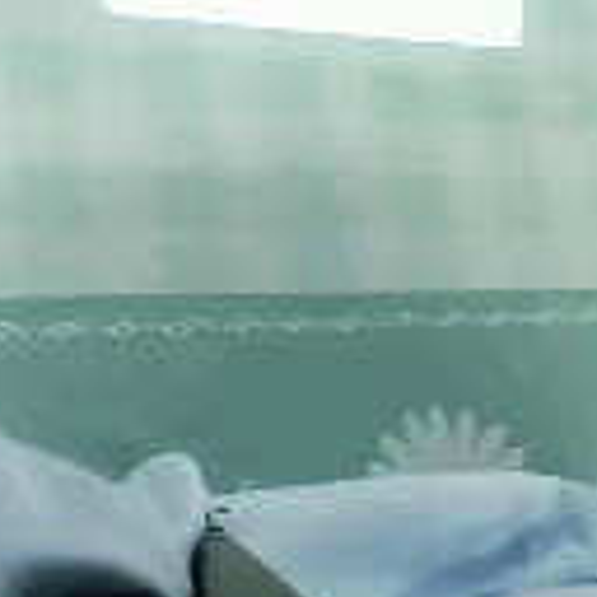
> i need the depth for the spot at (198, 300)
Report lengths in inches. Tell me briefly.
The spot at (198, 300) lies at roughly 24.1 inches from the camera.
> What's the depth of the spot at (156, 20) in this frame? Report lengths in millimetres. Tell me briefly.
From where the picture was taken, the spot at (156, 20) is about 667 millimetres away.
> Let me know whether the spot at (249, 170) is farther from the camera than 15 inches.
yes
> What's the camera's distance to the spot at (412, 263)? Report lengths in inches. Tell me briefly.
The spot at (412, 263) sits 27.0 inches from the camera.
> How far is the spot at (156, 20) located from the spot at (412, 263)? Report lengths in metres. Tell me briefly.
The spot at (156, 20) and the spot at (412, 263) sit about 0.209 metres from each other.
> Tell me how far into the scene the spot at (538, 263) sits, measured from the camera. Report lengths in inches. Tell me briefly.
Seen from the camera, the spot at (538, 263) lies at a depth of 28.7 inches.
